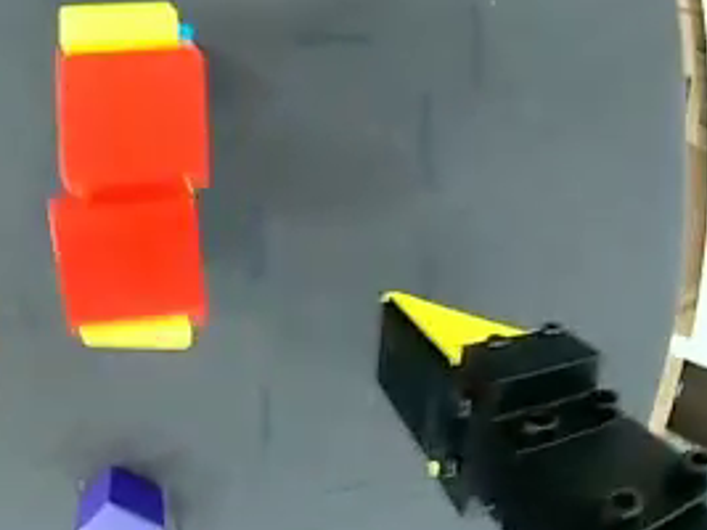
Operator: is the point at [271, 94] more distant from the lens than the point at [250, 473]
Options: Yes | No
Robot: No
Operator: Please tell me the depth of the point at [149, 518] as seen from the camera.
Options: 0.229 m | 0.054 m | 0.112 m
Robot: 0.229 m
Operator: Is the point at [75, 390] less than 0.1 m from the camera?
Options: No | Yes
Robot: No
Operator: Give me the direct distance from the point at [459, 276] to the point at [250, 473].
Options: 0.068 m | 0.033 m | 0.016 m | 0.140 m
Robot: 0.140 m
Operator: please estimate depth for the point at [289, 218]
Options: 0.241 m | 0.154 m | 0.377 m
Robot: 0.241 m
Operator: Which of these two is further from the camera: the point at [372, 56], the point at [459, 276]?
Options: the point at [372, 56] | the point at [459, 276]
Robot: the point at [459, 276]
